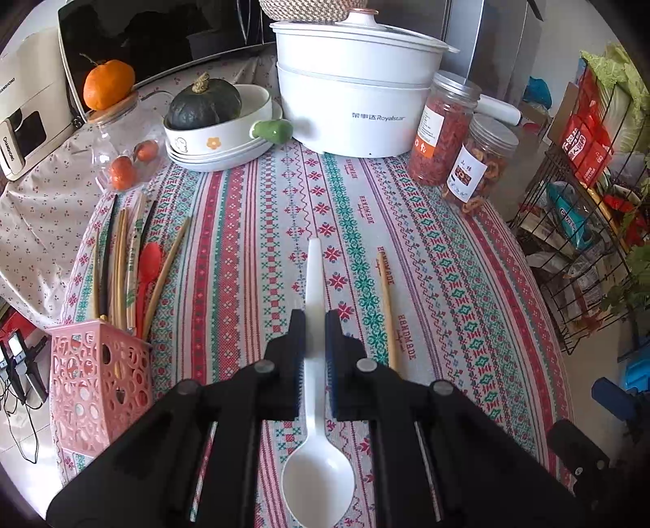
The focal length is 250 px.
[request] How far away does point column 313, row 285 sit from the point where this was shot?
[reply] 128 mm
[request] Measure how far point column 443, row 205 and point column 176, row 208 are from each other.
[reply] 322 mm
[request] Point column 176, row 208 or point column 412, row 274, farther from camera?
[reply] point column 176, row 208
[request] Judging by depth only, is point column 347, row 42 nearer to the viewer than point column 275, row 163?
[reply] yes
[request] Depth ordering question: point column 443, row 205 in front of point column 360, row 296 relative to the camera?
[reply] no
